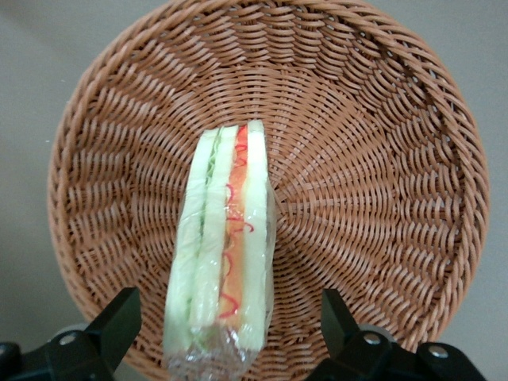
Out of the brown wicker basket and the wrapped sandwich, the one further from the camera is the brown wicker basket.
